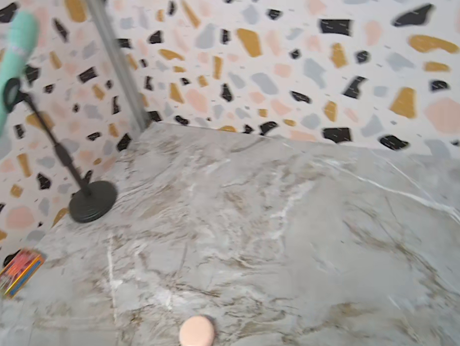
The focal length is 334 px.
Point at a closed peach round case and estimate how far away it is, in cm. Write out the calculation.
Position in the image: (197, 333)
Opposite edges: (178, 335), (216, 335)
Size in pixels = 216 - 178 = 38 px
Actual size ≈ 5.2 cm
Depth = focal length * actual size / size in pixels = 334 * 5.2 / 38 = 45.7 cm
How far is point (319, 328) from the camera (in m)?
0.435
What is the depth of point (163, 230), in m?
0.638
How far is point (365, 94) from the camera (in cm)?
59.4
